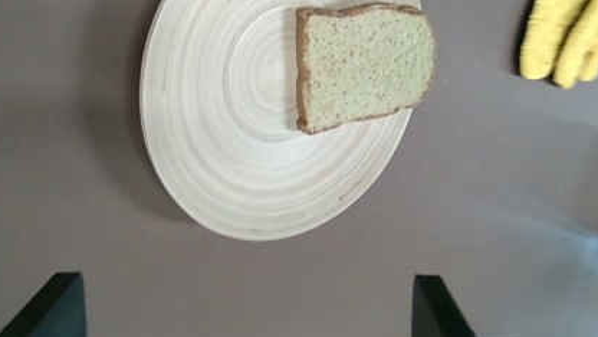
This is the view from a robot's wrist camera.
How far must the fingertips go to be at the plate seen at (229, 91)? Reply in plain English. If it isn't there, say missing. I estimate 0.324 metres.
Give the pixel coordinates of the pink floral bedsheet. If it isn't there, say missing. missing
